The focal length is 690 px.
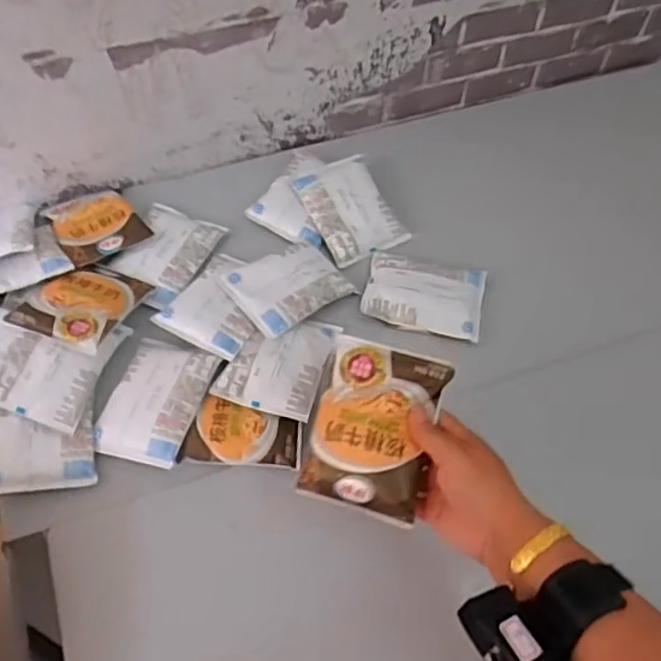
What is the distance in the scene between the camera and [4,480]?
2.061 ft

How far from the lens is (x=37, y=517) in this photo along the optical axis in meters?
0.643

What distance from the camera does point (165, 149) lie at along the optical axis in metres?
0.833

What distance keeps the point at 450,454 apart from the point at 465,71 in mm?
602

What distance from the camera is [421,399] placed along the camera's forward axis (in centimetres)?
53.7

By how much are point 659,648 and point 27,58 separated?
0.715 m

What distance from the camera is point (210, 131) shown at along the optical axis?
2.744 ft

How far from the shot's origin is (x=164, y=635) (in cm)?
56.7

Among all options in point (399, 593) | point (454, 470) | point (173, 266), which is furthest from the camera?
point (173, 266)

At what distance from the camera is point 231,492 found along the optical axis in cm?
63.5

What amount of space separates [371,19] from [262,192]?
235 millimetres

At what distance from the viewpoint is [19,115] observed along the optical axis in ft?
2.376

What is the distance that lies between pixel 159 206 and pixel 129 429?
0.297 m

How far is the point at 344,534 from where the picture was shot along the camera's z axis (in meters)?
0.586

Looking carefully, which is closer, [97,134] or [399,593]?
[399,593]

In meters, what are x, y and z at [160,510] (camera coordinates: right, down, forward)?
(-0.155, 0.164, 0.628)

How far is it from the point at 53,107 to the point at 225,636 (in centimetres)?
55.5

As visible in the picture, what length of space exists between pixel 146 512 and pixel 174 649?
0.123 meters

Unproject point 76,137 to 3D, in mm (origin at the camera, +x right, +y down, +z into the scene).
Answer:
(-286, -217, 774)

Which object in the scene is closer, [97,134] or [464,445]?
[464,445]

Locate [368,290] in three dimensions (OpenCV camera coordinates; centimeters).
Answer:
(4.2, -4.5, 76.8)

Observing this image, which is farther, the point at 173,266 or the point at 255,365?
the point at 173,266

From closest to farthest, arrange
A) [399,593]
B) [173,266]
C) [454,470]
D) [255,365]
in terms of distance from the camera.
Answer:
1. [454,470]
2. [399,593]
3. [255,365]
4. [173,266]
